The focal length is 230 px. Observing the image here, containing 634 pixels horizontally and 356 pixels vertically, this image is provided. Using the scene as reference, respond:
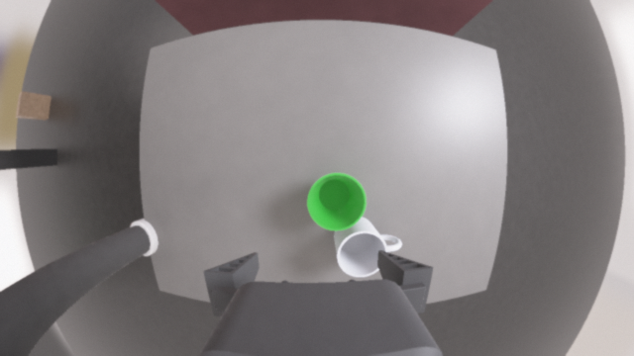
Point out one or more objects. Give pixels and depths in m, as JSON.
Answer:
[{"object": "mug", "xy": [362, 248], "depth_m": 0.427}, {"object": "cup", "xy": [337, 202], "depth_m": 0.420}]

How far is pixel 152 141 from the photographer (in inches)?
16.49

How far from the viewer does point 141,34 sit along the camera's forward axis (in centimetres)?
98.6

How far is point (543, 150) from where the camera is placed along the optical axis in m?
1.013

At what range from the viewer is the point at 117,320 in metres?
1.192

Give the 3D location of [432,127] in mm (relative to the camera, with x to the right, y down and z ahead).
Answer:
(232, -103, 408)

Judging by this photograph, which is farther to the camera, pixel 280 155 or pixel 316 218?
pixel 280 155

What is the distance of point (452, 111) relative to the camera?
1.326ft

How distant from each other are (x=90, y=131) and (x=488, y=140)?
7.118ft

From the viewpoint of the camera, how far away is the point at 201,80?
406 mm

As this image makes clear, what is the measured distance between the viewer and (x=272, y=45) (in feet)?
1.308

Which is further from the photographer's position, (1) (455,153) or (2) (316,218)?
(1) (455,153)

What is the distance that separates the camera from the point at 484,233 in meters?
0.426

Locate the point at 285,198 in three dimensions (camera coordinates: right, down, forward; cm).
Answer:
(-5.9, 3.8, 42.5)

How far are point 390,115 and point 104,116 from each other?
1.758m

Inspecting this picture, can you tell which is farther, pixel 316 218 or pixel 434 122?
pixel 434 122

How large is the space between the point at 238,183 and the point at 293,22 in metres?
0.353

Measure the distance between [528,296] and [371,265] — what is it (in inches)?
79.42
